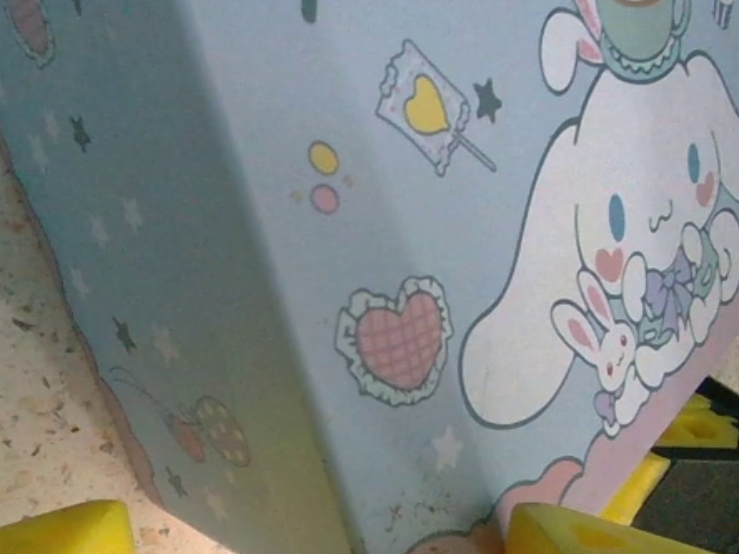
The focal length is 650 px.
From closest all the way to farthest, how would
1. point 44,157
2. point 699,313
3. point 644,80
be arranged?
1. point 44,157
2. point 644,80
3. point 699,313

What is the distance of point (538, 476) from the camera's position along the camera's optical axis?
0.098 metres

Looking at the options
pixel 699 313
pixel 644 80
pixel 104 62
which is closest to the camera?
pixel 104 62

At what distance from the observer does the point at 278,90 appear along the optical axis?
0.216ft

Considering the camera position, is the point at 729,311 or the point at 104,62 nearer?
the point at 104,62

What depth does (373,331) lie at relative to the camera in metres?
0.075

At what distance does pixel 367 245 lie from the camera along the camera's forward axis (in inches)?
2.90

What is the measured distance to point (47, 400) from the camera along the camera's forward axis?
0.118 m

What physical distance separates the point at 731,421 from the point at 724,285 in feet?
0.179

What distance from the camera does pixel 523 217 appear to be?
0.094 meters

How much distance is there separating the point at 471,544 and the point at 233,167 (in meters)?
0.059

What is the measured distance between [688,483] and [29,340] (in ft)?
0.493

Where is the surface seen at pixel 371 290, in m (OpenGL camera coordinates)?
(0.000, -0.002, -0.074)

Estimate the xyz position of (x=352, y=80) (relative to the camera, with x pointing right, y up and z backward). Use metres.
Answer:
(-0.002, 0.022, -0.072)

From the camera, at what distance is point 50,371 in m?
0.119

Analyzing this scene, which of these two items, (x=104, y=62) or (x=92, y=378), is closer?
(x=104, y=62)

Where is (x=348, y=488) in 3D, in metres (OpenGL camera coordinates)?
(-0.002, -0.024, -0.073)

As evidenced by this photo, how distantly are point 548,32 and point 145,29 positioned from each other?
0.059 metres

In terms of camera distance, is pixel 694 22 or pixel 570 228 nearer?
pixel 570 228

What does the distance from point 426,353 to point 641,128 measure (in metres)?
0.065

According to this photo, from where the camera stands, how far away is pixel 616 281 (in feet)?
0.371

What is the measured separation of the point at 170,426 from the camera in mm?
102

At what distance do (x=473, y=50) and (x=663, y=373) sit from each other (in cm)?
7.6
